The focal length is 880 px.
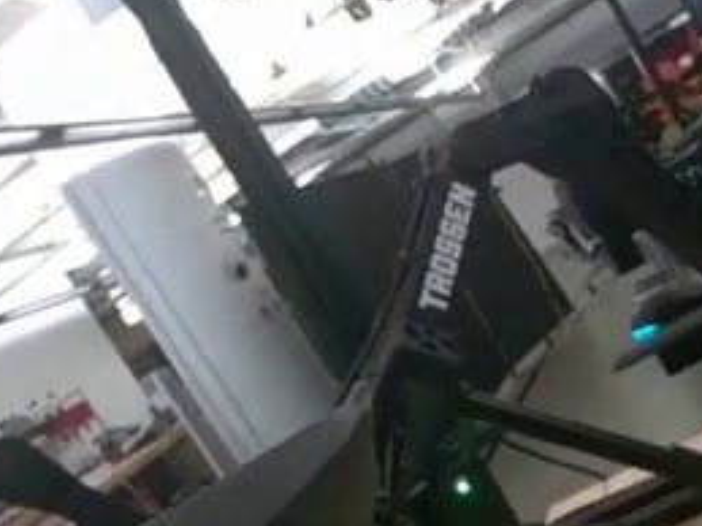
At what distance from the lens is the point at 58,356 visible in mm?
4951

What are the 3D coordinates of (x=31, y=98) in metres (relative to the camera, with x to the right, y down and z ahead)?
(-1.416, -0.742, 4.379)

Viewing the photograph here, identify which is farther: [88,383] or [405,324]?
[88,383]

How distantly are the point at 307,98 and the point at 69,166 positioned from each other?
4.035 feet

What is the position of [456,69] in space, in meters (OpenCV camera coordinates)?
(0.590, -1.061, 4.841)

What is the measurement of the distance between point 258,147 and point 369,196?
13.160 ft

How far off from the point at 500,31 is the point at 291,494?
16.215 feet

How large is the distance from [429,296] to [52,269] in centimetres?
466.5

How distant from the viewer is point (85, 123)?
4.346 m

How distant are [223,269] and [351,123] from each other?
113.0cm

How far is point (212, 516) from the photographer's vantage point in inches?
3.08

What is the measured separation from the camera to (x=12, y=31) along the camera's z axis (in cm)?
432.6

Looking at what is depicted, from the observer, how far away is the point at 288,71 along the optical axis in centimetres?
490.6

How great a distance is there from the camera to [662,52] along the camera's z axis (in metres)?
4.411

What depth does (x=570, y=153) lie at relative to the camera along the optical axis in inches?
24.47

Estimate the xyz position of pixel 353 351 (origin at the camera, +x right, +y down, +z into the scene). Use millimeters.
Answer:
(6, 79, 805)

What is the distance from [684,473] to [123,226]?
3.924m

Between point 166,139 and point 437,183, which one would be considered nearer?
point 437,183

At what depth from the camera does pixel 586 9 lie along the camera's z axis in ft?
15.378

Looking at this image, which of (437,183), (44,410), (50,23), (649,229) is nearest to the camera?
(437,183)

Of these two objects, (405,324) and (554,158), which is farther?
(554,158)

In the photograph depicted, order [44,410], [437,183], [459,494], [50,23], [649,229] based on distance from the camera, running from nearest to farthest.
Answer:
[459,494]
[437,183]
[649,229]
[50,23]
[44,410]

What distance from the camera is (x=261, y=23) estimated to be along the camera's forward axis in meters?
4.786
